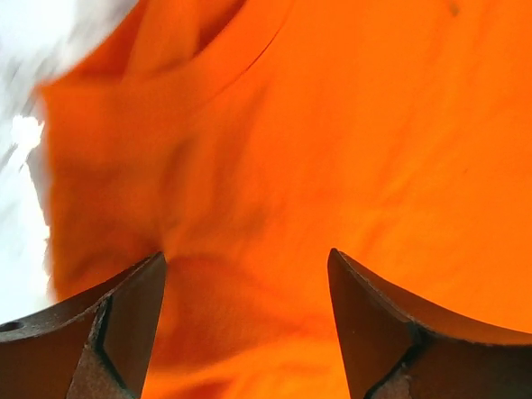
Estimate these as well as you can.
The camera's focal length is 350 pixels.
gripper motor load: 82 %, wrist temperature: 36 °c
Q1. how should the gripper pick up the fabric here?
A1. pinch a raised fold gently

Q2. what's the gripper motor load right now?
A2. 82 %

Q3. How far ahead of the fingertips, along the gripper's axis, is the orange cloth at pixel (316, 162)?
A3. 1.7 in

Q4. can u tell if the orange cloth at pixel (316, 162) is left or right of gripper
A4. right

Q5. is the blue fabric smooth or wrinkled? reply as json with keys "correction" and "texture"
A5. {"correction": "the fabric is orange, not blue", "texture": "wrinkled"}

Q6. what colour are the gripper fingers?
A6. black

